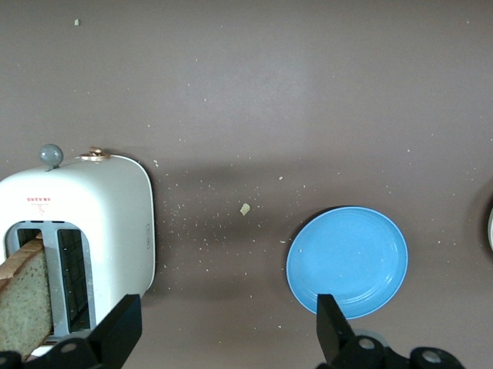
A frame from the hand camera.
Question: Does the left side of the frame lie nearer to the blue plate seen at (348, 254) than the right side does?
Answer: No

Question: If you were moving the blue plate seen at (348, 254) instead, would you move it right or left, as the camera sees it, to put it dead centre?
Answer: Left

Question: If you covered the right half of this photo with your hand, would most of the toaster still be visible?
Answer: Yes

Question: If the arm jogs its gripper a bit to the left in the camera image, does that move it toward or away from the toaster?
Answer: Toward

